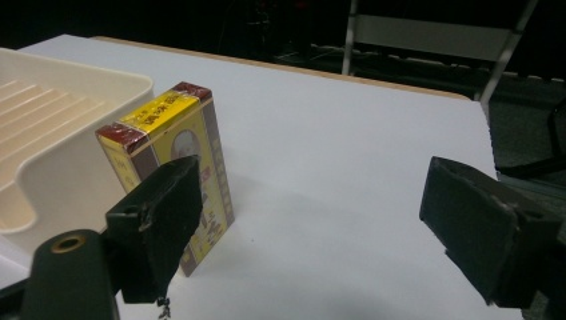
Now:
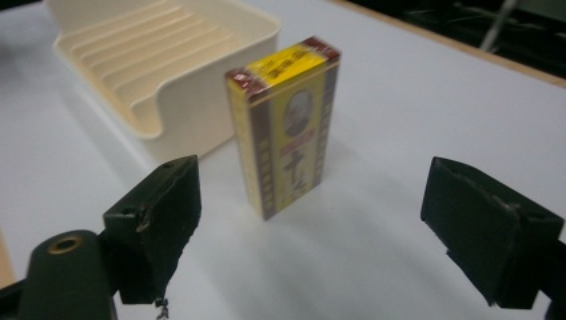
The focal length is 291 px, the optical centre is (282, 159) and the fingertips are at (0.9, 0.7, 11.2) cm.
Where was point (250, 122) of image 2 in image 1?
[135, 172]
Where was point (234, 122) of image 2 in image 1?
[120, 179]
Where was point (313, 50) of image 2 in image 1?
[183, 93]
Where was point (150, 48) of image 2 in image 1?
[1, 133]
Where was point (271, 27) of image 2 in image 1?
[145, 84]
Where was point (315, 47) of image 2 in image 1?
[186, 90]
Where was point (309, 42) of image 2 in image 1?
[178, 87]
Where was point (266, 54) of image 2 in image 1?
[139, 106]
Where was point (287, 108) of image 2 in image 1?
[172, 150]
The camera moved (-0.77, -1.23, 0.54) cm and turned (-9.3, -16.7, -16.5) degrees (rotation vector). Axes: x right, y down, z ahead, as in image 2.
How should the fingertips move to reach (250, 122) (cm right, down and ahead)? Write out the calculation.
Match in image 1: (135, 172)
Lens distortion: small
With the camera's turn undone = (135, 172) rotated by (9.3, 16.7, 16.5) degrees = (236, 98)
Disparity in y = 98 − 122 = -24 px
Pixels from centre = 98 − 159 = -61 px
Depth = (focal length × move down − pixels from centre × move ahead) ÷ disparity = (291 × (-1.23) − (-61) × 0.54) ÷ (-24) = (-357.93 − (-32.94)) ÷ (-24) = -324.99 ÷ (-24) = 13.5 cm
Right of the camera = (x − centre x) × depth ÷ focal length = (250 − 282) × 13.5 ÷ 291 = -1.5 cm
Down from the camera = (y − centre y) × depth ÷ focal length = (122 − 159) × 13.5 ÷ 291 = -1.7 cm
From the fingertips = (right, down, depth) − fingertips = (-1.5, -1.7, 13.5) − (0.9, 0.7, 11.2) = (-2.4, -2.4, 2.3) cm
Would the fingertips close on that exact spot? no
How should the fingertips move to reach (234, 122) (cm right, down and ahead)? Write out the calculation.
Match in image 1: (120, 179)
Lens distortion: small
With the camera's turn undone = (120, 179) rotated by (9.3, 16.7, 16.5) degrees = (223, 101)
Disparity in y = 101 − 122 = -21 px
Pixels from centre = 101 − 159 = -58 px
Depth = (focal length × move down − pixels from centre × move ahead) ÷ disparity = (291 × (-1.23) − (-58) × 0.54) ÷ (-21) = (-357.93 − (-31.32)) ÷ (-21) = -326.61 ÷ (-21) = 15.6 cm
Right of the camera = (x − centre x) × depth ÷ focal length = (234 − 282) × 15.6 ÷ 291 = -2.6 cm
Down from the camera = (y − centre y) × depth ÷ focal length = (122 − 159) × 15.6 ÷ 291 = -2.0 cm
From the fingertips = (right, down, depth) − fingertips = (-2.6, -2.0, 15.6) − (0.9, 0.7, 11.2) = (-3.5, -2.7, 4.4) cm
Would the fingertips close on that exact spot? no
